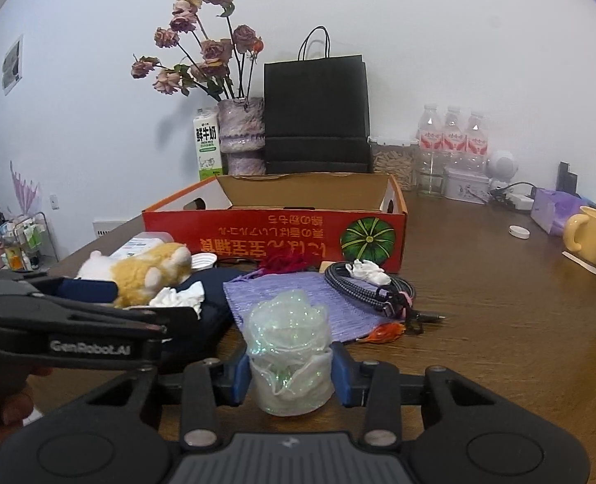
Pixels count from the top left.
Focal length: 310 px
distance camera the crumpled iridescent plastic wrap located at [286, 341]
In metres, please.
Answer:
0.125 m
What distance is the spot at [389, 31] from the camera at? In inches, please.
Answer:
25.9 in
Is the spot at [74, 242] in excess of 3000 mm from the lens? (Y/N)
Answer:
N
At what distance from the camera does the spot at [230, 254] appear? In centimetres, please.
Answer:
37.6 cm
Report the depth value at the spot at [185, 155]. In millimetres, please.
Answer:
996 mm
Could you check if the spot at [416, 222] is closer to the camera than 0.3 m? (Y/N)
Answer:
N
